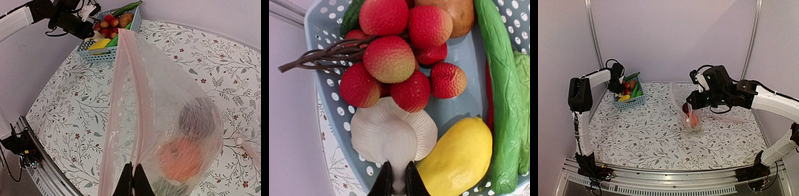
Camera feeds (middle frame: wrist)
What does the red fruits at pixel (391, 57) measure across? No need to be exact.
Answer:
The red fruits at pixel (391, 57): about 37 mm.
